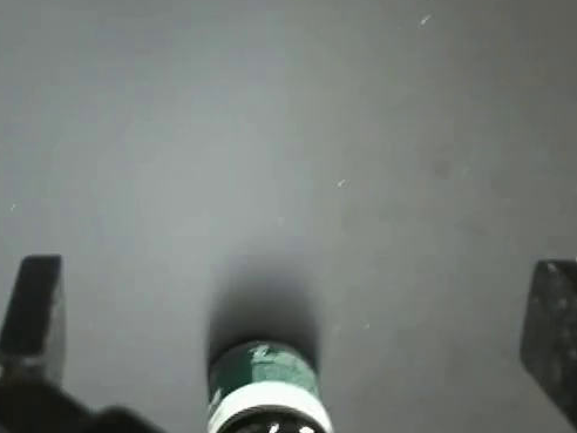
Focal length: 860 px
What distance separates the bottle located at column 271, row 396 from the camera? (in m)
0.445 m

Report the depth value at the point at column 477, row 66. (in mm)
466 mm

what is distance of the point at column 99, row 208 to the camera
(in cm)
47.1 cm

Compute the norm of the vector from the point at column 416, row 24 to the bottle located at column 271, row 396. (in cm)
20.4 cm

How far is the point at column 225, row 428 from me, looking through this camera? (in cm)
43.8 cm

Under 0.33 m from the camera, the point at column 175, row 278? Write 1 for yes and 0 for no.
0

